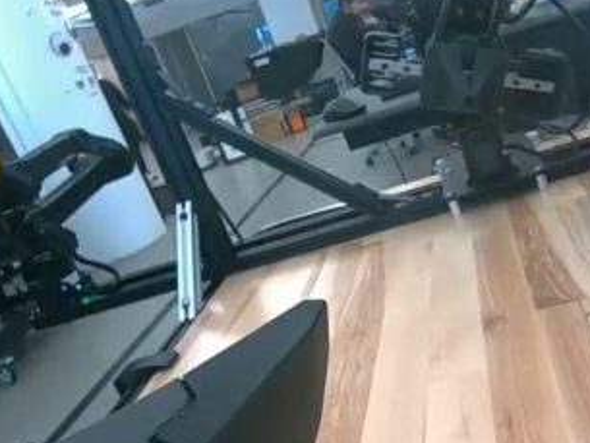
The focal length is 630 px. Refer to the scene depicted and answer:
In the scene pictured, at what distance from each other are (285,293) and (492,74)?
0.327 metres

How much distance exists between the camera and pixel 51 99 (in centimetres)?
408.3

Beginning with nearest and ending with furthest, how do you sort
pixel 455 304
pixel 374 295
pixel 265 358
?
pixel 265 358 < pixel 455 304 < pixel 374 295

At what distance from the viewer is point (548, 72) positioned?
1.825 feet

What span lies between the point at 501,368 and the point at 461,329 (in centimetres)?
7.1

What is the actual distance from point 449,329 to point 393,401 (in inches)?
3.46

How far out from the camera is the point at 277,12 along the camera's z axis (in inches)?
173.40

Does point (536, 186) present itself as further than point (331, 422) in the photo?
Yes

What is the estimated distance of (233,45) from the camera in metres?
4.485

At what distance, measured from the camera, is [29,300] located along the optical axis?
0.933 meters

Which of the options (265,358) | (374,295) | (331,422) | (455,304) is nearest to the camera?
(265,358)

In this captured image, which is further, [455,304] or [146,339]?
[146,339]

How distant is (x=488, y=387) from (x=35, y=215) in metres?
0.707

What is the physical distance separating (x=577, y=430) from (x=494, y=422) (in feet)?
0.171

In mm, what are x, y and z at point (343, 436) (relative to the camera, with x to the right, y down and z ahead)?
(33, 142, 417)

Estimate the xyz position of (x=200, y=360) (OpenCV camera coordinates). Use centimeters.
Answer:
(-8.7, 13.4, 63.5)

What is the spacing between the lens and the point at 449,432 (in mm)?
374

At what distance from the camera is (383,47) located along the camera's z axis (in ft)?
1.875

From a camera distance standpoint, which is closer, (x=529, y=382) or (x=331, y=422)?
(x=529, y=382)

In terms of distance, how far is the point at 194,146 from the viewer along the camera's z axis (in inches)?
33.62

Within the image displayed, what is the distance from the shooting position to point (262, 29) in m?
4.441

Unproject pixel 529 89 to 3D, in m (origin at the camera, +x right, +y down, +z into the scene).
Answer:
(0.223, -0.126, 0.568)
